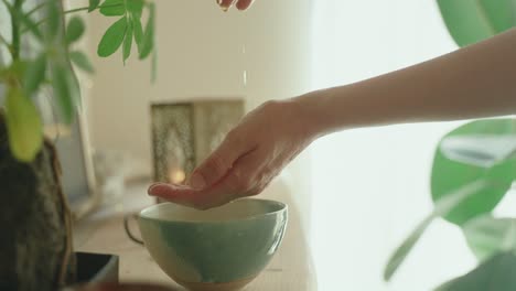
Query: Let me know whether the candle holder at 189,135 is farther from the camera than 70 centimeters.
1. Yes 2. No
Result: 1. Yes
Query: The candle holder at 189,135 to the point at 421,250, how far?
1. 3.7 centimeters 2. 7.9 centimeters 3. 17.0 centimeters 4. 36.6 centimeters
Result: 4. 36.6 centimeters
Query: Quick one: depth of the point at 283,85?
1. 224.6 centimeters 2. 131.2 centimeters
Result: 2. 131.2 centimeters
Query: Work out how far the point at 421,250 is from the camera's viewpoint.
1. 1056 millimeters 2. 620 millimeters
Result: 1. 1056 millimeters
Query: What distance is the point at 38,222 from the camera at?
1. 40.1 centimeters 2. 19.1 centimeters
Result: 1. 40.1 centimeters
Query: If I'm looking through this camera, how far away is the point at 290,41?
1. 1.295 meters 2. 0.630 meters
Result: 1. 1.295 meters
